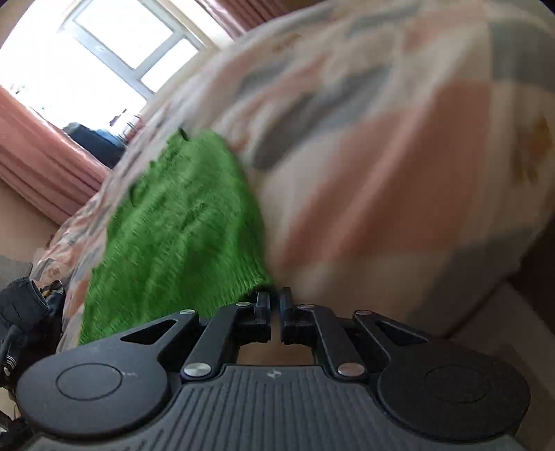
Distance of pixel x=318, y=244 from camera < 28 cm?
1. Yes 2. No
1
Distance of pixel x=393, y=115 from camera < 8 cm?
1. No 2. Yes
1
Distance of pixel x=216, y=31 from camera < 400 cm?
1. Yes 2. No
1
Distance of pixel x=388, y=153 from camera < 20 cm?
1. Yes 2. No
1
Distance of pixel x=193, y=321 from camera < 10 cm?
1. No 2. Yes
2
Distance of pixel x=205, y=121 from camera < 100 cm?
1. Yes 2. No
1
